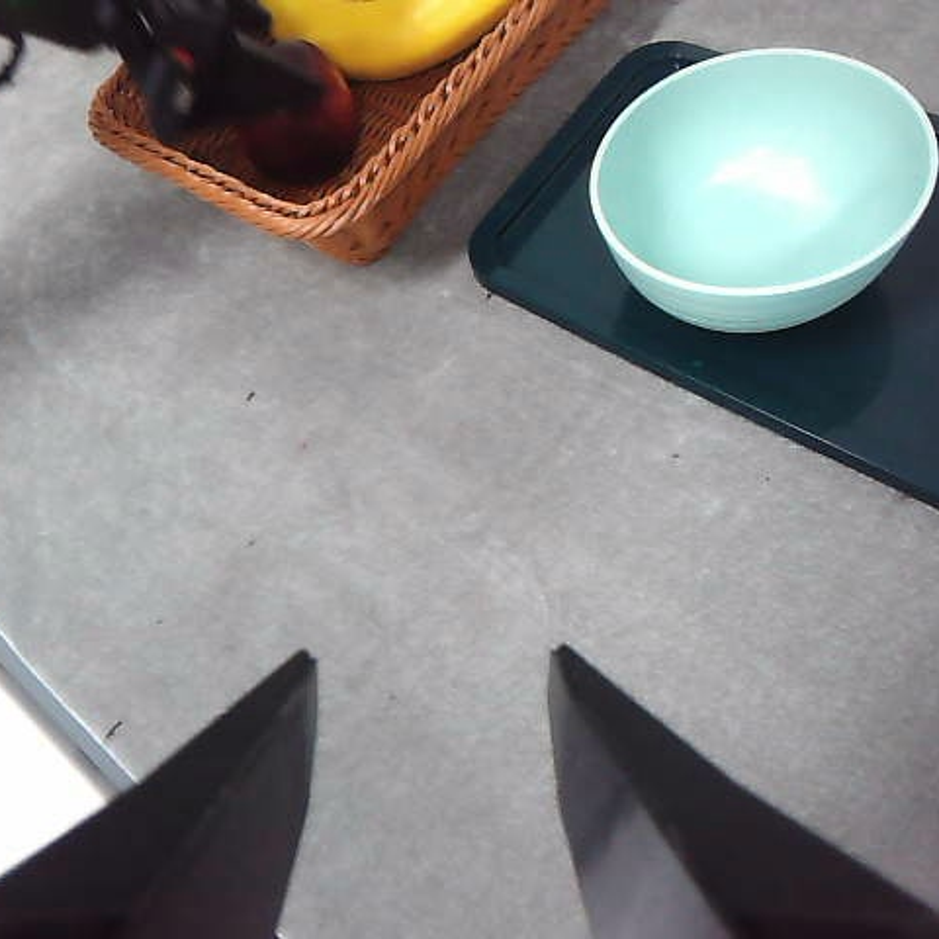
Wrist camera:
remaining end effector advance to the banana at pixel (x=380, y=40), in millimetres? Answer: 391 mm
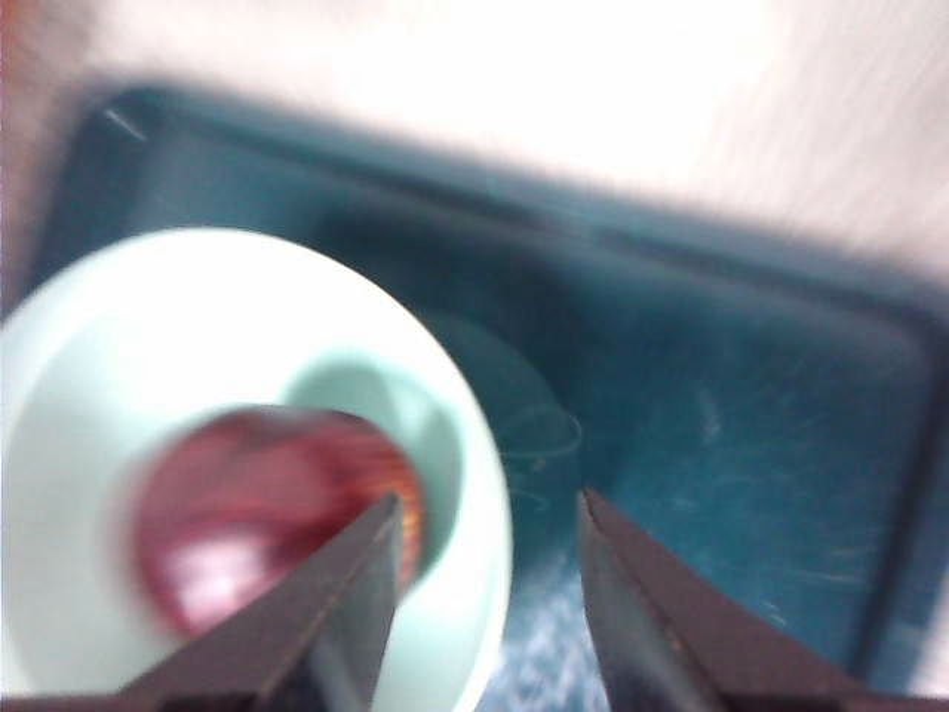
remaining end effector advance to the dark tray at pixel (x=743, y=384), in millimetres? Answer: 46 mm
